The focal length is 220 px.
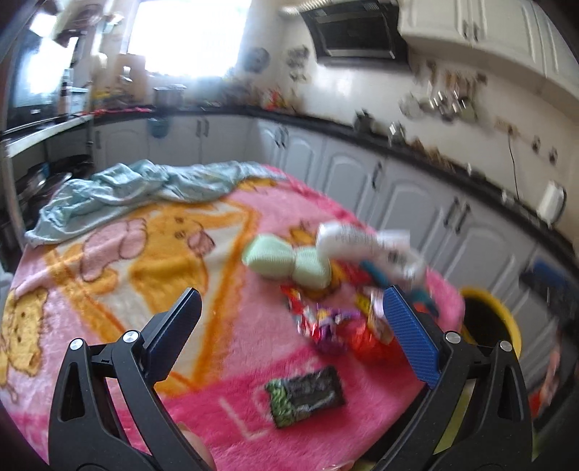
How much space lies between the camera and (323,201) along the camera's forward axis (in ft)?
2.017

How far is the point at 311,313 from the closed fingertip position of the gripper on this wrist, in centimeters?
14.8

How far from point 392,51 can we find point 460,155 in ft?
2.706

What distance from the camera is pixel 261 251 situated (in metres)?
0.327

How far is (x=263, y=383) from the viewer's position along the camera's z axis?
0.188m

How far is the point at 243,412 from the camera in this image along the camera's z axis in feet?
0.512

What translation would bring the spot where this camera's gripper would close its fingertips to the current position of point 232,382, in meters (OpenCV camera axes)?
(-0.057, 0.118, 0.052)

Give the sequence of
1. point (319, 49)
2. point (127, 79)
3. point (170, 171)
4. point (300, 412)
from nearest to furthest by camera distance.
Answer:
point (300, 412) → point (170, 171) → point (127, 79) → point (319, 49)

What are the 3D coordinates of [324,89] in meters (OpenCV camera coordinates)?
(0.314, -1.268, 1.700)

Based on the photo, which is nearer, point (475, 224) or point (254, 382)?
point (254, 382)

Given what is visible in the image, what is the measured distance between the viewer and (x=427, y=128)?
1.145 m

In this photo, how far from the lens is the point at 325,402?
0.162m

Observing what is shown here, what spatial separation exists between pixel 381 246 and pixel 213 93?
7.137 ft

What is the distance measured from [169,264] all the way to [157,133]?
1.364 metres

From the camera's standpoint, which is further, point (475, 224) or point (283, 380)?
point (475, 224)

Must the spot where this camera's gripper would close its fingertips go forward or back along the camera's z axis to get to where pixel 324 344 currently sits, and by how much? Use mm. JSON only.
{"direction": "forward", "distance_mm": 81}

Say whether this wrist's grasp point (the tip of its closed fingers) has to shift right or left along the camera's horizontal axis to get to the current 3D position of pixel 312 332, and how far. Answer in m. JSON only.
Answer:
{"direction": "right", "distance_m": 0.026}

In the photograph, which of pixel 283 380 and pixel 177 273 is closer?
pixel 283 380

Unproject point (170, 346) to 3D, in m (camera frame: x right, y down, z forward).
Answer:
(-0.048, 0.046, 0.072)

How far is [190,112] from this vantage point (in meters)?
1.341

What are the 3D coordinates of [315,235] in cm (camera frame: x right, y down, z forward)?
(5.4, 1.0, 45.8)

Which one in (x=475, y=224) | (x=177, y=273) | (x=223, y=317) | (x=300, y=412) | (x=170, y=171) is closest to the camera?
(x=300, y=412)

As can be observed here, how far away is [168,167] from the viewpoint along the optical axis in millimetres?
560

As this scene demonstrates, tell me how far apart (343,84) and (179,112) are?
131.9cm

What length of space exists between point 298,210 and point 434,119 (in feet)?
4.130

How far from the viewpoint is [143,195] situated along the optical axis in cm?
43.5

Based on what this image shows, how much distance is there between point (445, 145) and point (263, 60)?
6.376 feet
